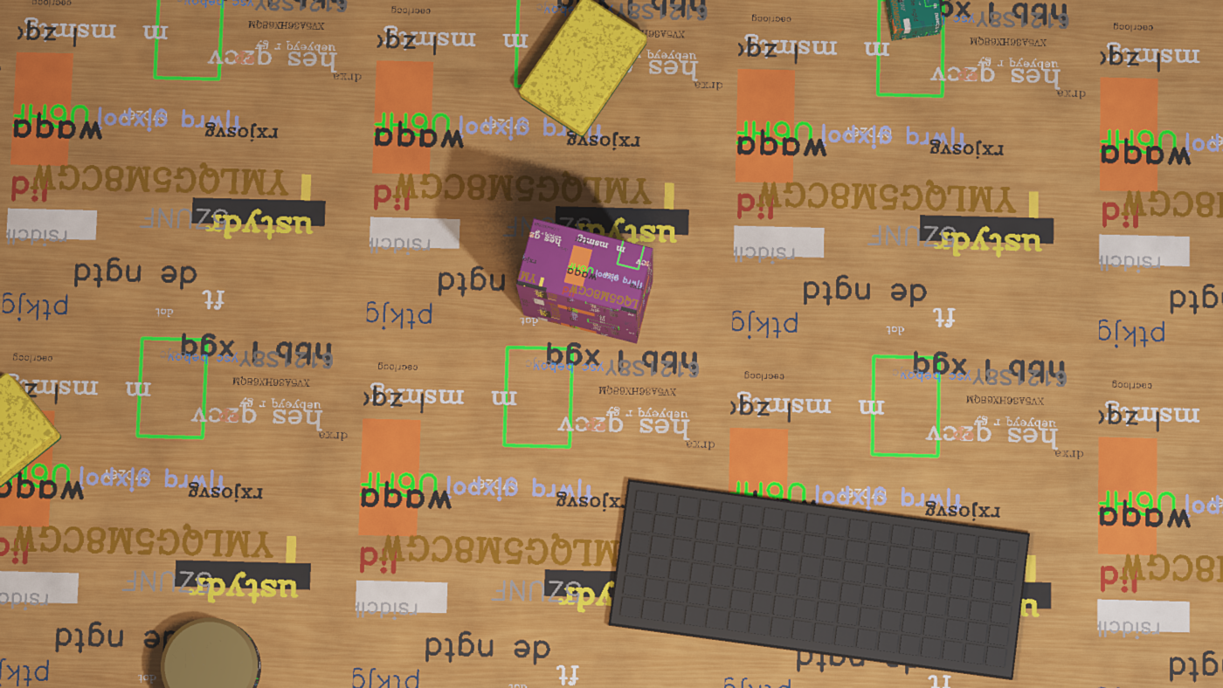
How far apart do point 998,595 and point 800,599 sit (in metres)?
0.174

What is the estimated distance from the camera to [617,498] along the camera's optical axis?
2.937m

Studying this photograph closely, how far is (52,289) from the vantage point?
297.2 centimetres

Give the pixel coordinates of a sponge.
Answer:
(583, 66)

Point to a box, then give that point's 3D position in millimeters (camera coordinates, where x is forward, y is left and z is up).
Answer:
[585,280], at (2794, 22, 54)

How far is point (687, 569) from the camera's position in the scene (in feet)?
9.548

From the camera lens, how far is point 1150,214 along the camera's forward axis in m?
2.969

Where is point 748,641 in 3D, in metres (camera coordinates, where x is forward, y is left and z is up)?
(2.903, -0.120, -0.261)

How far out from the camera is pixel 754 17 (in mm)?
3001

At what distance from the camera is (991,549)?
2.909 m

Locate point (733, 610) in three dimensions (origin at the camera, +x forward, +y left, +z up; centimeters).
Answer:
(290.7, -10.7, -23.5)

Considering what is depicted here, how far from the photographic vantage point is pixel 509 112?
117.75 inches

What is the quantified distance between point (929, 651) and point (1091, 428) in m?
0.249

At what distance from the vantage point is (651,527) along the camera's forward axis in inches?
114.92

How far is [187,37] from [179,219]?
169 millimetres

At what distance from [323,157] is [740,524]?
502 mm
